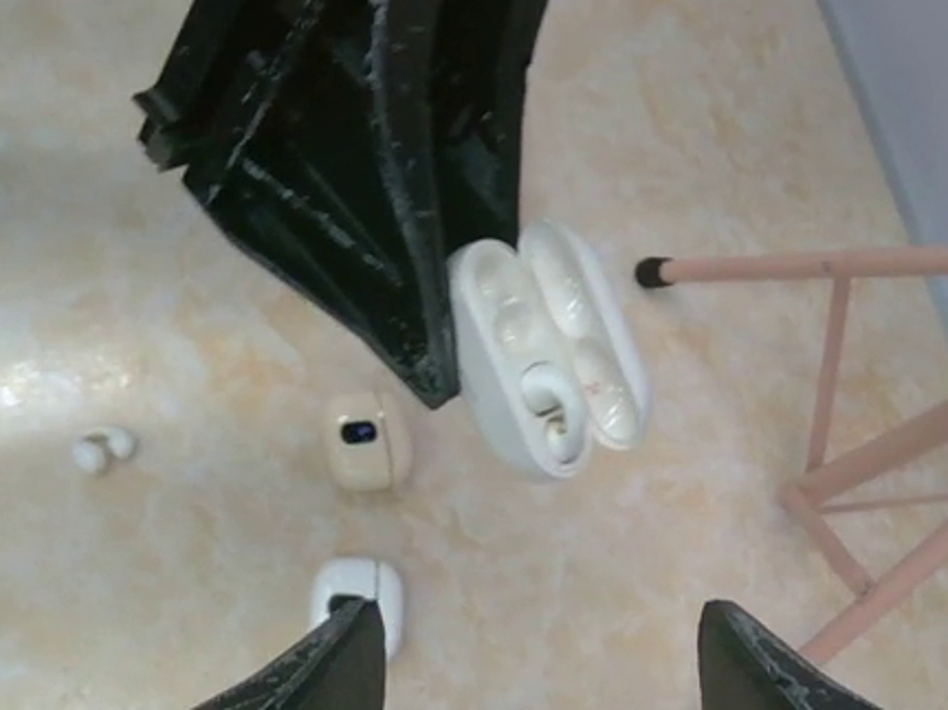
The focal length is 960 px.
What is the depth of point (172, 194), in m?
0.511
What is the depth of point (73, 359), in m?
0.467
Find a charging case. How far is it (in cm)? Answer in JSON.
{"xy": [550, 374], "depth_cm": 24.4}
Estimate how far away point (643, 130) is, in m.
0.647
